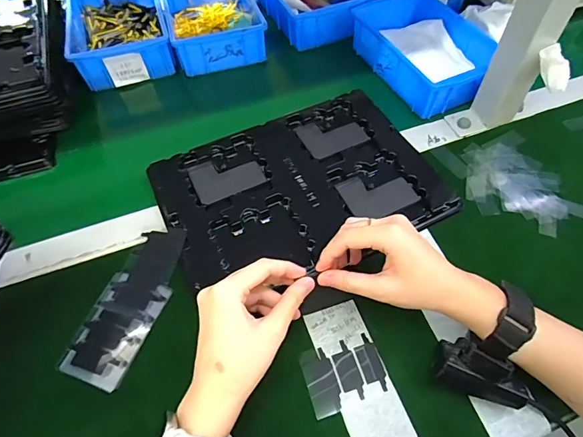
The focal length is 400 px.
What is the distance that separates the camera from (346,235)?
0.33 meters

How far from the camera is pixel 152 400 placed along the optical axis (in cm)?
35.5

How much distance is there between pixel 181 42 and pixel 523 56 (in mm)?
432

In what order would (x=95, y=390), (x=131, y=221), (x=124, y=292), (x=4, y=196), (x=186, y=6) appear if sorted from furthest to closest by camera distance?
(x=186, y=6) → (x=4, y=196) → (x=131, y=221) → (x=124, y=292) → (x=95, y=390)

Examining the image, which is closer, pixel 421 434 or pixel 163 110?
pixel 421 434

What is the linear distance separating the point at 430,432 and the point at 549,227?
26.5 cm

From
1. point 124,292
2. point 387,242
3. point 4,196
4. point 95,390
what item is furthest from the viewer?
point 4,196

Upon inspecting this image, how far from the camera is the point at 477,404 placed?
1.128 ft

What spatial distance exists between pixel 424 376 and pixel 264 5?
61.7cm

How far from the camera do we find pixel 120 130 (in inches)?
25.29

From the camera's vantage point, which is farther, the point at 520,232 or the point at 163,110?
the point at 163,110

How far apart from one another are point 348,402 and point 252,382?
0.10 meters

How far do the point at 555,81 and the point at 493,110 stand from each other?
0.284ft

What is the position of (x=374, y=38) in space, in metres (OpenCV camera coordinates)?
(0.118, -0.254, 0.543)

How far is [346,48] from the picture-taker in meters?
0.62

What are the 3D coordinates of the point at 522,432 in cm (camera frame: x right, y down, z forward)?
(19.2, 17.8, 33.2)

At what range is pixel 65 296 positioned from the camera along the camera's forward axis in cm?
41.7

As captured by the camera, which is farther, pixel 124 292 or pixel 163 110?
pixel 163 110

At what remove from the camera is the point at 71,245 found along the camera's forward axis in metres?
0.44

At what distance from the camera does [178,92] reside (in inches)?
24.74

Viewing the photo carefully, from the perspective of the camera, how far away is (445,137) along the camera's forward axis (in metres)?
0.51

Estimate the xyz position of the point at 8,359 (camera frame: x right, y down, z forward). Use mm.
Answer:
(-260, 129, 385)

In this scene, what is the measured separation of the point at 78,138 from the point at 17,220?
0.15m
